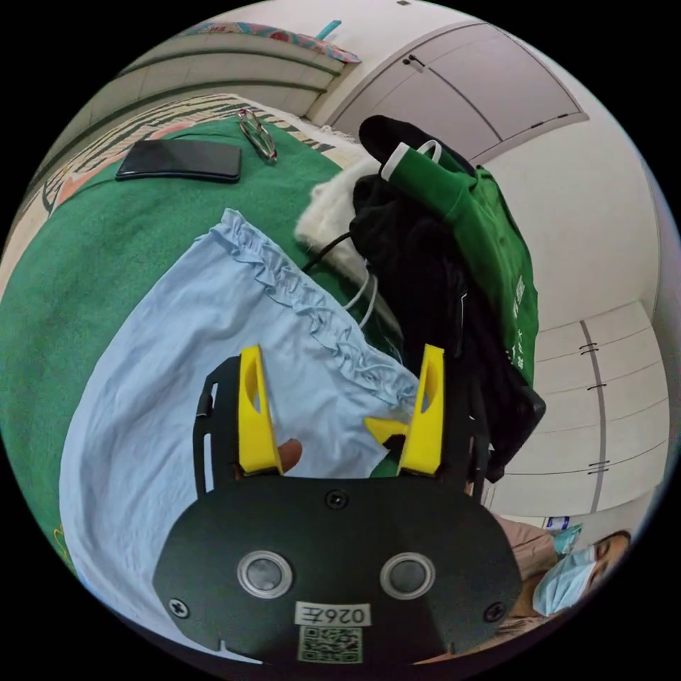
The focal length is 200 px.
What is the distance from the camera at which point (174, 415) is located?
0.14 metres

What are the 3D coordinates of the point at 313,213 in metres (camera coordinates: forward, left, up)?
(0.246, 0.041, 0.188)

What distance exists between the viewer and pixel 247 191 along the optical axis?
8.49 inches

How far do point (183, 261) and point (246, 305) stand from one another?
0.294 feet

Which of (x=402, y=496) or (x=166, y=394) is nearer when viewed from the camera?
(x=402, y=496)

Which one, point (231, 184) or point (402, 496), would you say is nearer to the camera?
point (402, 496)

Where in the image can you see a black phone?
(181, 159)

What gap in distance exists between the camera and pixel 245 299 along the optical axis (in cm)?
18.9

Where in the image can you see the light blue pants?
(213, 340)

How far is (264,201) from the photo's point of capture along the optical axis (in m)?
0.23

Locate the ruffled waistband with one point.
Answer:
[312, 305]

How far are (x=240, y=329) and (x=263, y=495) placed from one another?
0.563 feet

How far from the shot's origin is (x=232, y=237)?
189 millimetres

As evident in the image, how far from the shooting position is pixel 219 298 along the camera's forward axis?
0.18 meters

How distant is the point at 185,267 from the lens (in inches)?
6.36

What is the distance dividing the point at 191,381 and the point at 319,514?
0.18 metres

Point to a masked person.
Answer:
(567,574)

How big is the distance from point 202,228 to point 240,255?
0.07 metres

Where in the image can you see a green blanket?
(85, 269)

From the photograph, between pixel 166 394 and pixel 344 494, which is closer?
pixel 344 494

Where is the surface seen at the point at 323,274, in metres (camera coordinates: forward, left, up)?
(0.253, 0.025, 0.095)

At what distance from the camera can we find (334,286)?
257 millimetres
